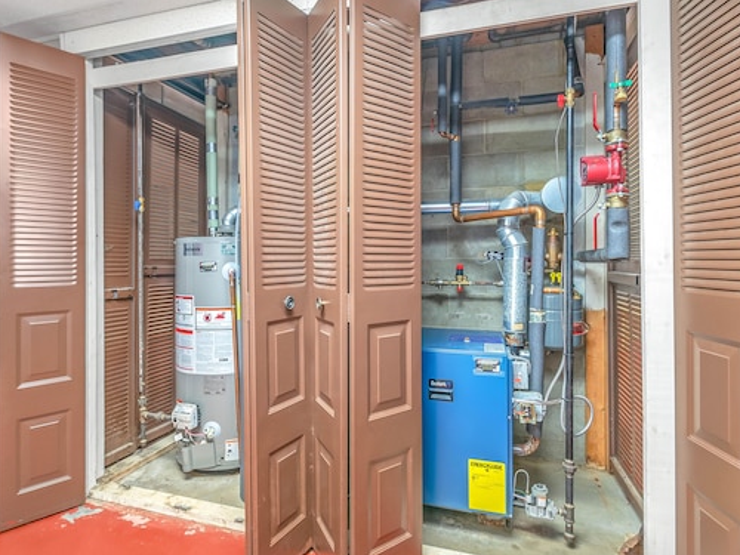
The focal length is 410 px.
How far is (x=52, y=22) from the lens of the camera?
2.02 m

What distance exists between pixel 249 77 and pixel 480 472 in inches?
75.8

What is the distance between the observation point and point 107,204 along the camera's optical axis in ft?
7.81

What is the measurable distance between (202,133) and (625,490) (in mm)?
3587

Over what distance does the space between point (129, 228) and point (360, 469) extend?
209 centimetres

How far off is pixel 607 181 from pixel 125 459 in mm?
3066

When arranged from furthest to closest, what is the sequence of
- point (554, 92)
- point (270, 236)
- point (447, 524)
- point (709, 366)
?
point (554, 92)
point (447, 524)
point (270, 236)
point (709, 366)

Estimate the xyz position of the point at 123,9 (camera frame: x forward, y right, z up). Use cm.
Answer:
(192, -118, 128)

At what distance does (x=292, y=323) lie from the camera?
1682mm

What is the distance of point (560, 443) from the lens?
248 centimetres

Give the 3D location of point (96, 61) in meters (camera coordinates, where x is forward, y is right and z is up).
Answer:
(2.16, -1.46, 1.16)

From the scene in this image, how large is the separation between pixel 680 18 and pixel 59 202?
267cm

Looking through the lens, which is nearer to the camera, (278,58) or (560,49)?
(278,58)

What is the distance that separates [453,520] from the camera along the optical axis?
2025 millimetres

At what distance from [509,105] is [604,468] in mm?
2200

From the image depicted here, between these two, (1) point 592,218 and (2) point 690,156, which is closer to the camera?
(2) point 690,156

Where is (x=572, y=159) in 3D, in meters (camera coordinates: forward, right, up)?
(1.86, 0.94, 0.55)

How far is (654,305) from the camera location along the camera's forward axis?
1376 mm

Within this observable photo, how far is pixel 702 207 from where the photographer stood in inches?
47.6

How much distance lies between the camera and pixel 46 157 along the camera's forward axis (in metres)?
1.96

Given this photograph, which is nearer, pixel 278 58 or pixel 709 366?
pixel 709 366

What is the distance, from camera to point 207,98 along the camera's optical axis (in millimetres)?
2465

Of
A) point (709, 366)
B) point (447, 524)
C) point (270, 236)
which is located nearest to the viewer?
point (709, 366)
